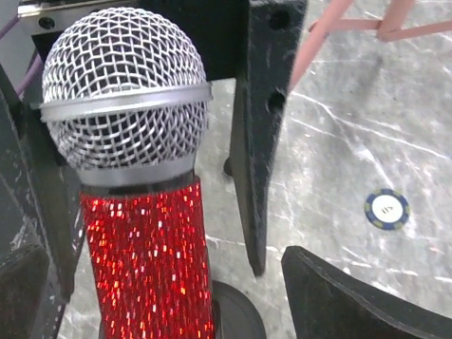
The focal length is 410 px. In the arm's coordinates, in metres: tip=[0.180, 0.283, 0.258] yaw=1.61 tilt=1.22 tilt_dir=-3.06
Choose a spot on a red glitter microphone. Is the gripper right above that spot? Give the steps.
Red glitter microphone: pixel (126, 89)
Spot straight below the gripper: (161, 255)
Error right in the image ≈ -0.001 m
Error up in the image ≈ 0.030 m
Image right, in the arm's axes = (cos(yaw), sin(yaw)) = (cos(1.61), sin(1.61)) = (-0.039, 0.999)
Image up, in the arm's axes = (-sin(yaw), cos(yaw)) = (-0.999, -0.039)
Move = error right × image right + error up × image up = -0.001 × (-0.039, 0.999) + 0.030 × (-0.999, -0.039) = (-0.030, -0.002) m
Target = tip + move = (0.180, 0.283) + (-0.030, -0.002) = (0.150, 0.281) m
Length of the move = √((-0.030)² + (-0.002)²) = 0.030 m
Lined up (within 0.02 m)? 0.030 ≥ 0.02, so no
